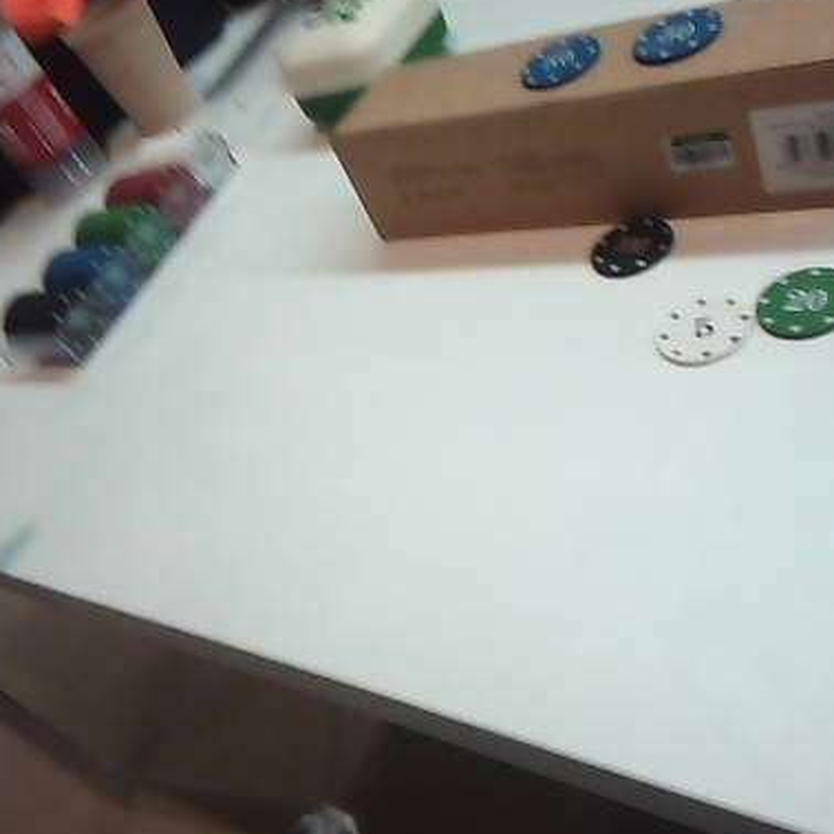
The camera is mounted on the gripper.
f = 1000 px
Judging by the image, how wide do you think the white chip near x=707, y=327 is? Roughly 3.7 cm.
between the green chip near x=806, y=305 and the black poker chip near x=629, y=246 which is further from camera The black poker chip.
